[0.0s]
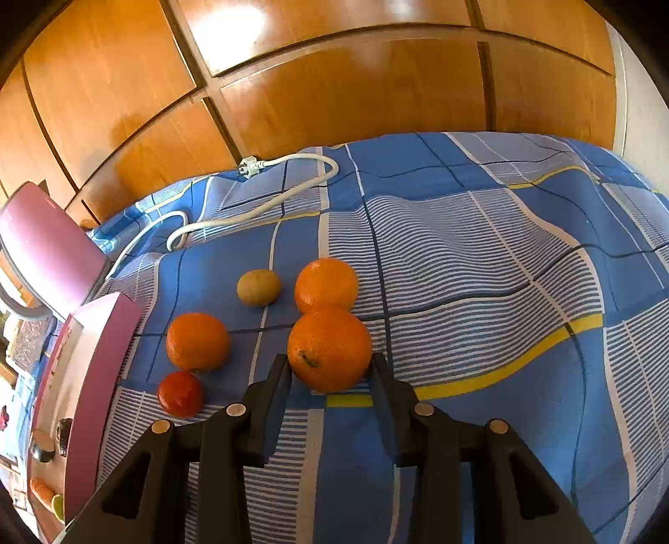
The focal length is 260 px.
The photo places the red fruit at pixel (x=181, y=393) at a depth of 11.8 centimetres.
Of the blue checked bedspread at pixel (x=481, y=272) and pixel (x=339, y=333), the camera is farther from the blue checked bedspread at pixel (x=481, y=272).
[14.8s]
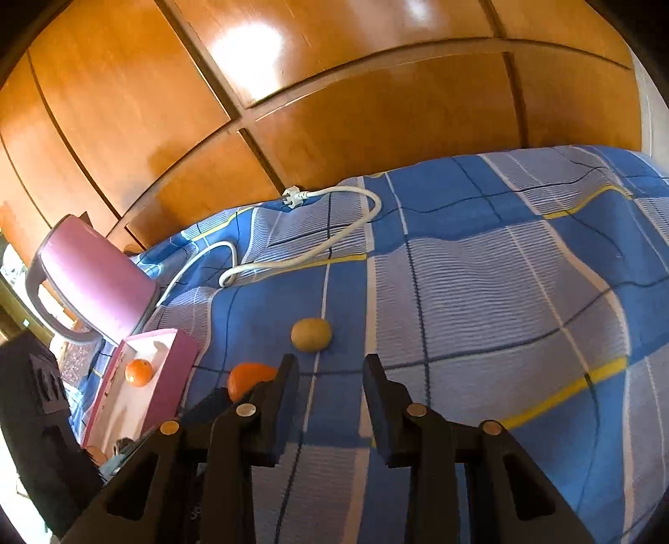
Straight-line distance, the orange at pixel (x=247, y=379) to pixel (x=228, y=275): 13.6 centimetres.
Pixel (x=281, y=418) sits 7.9 centimetres from the camera.
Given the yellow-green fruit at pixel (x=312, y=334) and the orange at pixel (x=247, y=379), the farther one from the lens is the yellow-green fruit.
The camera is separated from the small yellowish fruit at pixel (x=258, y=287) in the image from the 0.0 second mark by 15.9 centimetres.
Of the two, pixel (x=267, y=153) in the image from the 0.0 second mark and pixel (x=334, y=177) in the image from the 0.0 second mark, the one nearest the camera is pixel (x=334, y=177) in the image from the 0.0 second mark.
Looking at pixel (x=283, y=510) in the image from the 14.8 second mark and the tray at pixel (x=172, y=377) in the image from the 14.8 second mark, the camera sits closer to pixel (x=283, y=510) in the image from the 14.8 second mark.
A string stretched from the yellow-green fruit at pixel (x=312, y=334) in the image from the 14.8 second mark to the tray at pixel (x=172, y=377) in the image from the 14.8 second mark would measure 14.5 centimetres.
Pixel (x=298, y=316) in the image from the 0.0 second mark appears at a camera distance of 15.6 centimetres.
